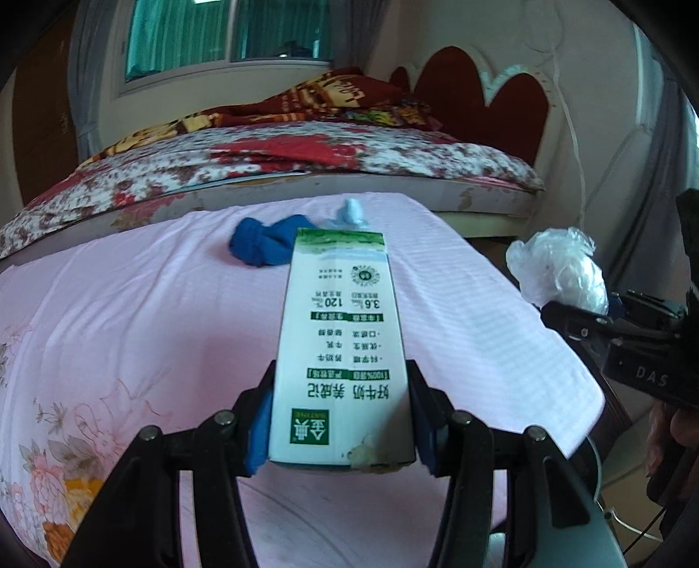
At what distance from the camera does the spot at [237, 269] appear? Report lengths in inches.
Its depth is about 12 inches.
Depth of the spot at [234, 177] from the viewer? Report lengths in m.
Depth: 0.46 meters.
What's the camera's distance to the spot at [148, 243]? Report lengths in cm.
That's 34 centimeters.
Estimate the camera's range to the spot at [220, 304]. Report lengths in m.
Estimated at 0.26 meters.
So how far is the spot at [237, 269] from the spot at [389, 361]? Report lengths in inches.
roughly 10 inches
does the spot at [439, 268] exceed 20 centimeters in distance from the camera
Yes
